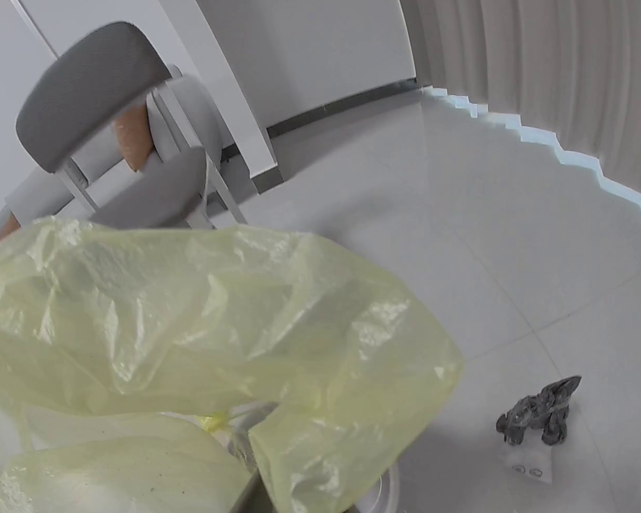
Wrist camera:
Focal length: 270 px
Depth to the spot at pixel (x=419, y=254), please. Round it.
74 centimeters
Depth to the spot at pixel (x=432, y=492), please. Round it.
34 centimeters
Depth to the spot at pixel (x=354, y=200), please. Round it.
101 centimeters
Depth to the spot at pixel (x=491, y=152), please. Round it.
102 centimeters
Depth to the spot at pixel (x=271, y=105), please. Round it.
168 centimeters
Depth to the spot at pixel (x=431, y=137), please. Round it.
123 centimeters
